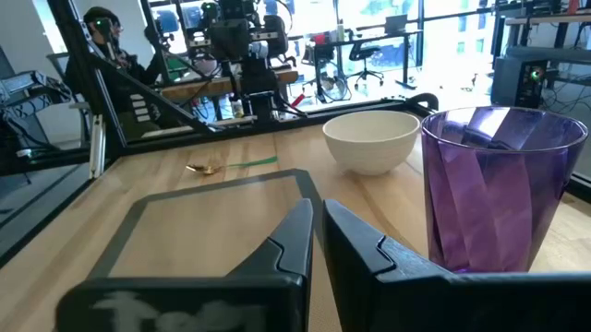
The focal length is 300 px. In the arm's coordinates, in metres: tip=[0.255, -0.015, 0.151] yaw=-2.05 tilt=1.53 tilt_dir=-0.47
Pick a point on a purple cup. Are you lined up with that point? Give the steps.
Purple cup: at (530, 158)
Spot straight below the gripper: below the picture
Offset right in the picture ≈ 0.113 m
Offset up in the picture ≈ 0.052 m
Picture right, in the arm's axes = (cos(yaw), sin(yaw)) = (cos(-2.05), sin(-2.05)) = (-0.461, -0.887)
Picture up, in the arm's axes = (-sin(yaw), cos(yaw)) = (0.887, -0.461)
Move = offset right × picture right + offset up × picture up = 0.113 × (-0.461, -0.887) + 0.052 × (0.887, -0.461) = (-0.006, -0.124) m
Goal = tip + move = (0.255, -0.015) + (-0.006, -0.124) = (0.249, -0.139) m
Distance to move = √((-0.006)² + (-0.124)²) = 0.124 m
Lined up (within 0.02 m)? 0.124 ≥ 0.02, so no
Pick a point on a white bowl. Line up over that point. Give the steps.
White bowl: at (382, 143)
Spot straight below the gripper: below the picture
Offset right in the picture ≈ 0.101 m
Offset up in the picture ≈ 0.313 m
Picture right, in the arm's axes = (cos(yaw), sin(yaw)) = (cos(-2.05), sin(-2.05)) = (-0.461, -0.887)
Picture up, in the arm's axes = (-sin(yaw), cos(yaw)) = (0.887, -0.461)
Move = offset right × picture right + offset up × picture up = 0.101 × (-0.461, -0.887) + 0.313 × (0.887, -0.461) = (0.231, -0.234) m
Goal = tip + move = (0.255, -0.015) + (0.231, -0.234) = (0.486, -0.249) m
Distance to move = √(0.231² + (-0.234)²) = 0.329 m
Lined up before the move (within 0.02 m)? 0.329 ≥ 0.02, so no
